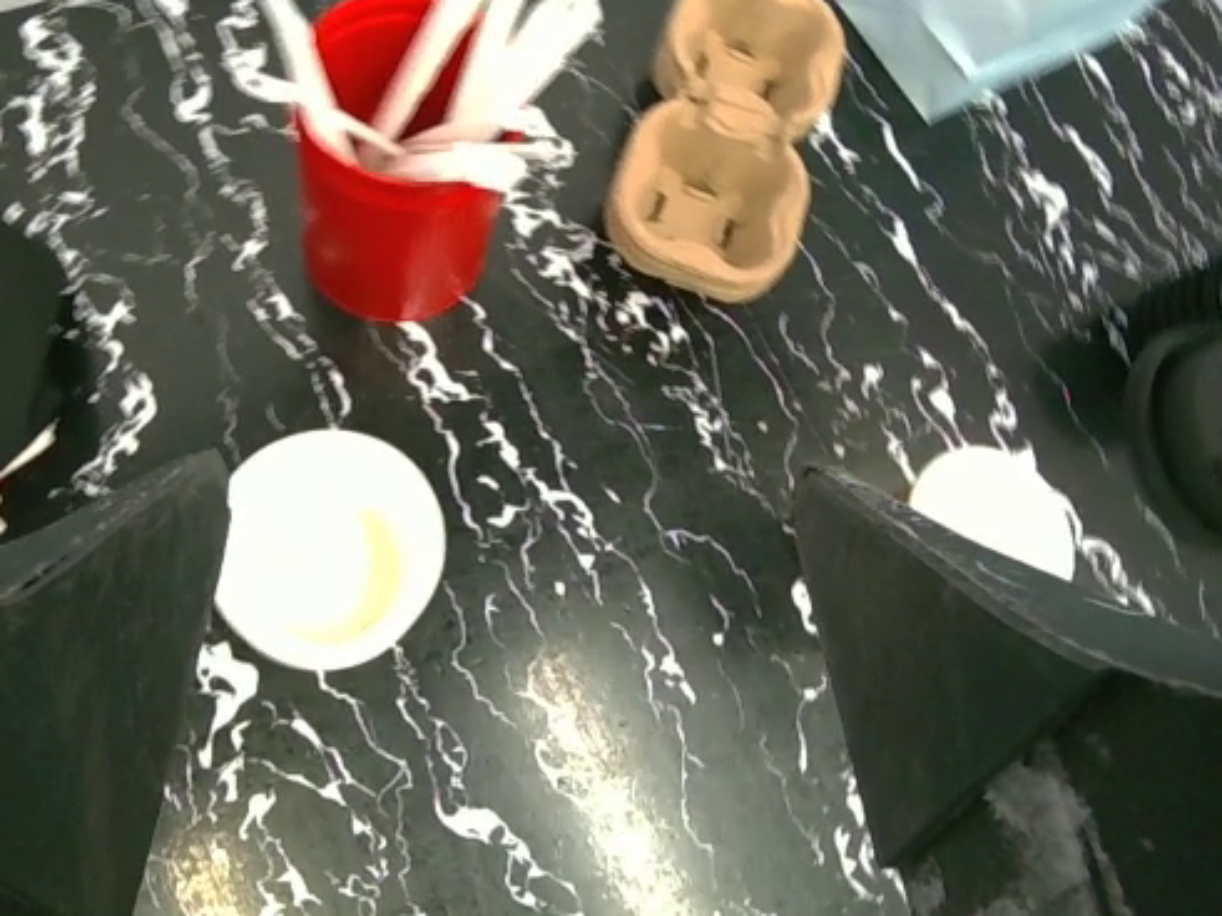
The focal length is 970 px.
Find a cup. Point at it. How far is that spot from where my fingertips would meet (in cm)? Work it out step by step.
Where the fingertips would meet: at (516, 486), depth ≈ 14.9 cm
Cup: at (994, 501), depth ≈ 47.7 cm
Ahead = object depth − fingertip depth = 47.7 − 14.9 = 32.8 cm
Right of the fingertips ≈ 23.2 cm
Down from the fingertips ≈ 5.1 cm
Total distance = √(ahead² + right² + down²) = √(32.8² + 23.2² + 5.1²) = 40.5 cm
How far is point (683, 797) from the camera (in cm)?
49.3
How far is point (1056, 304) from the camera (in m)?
0.64
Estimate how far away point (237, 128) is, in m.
0.58
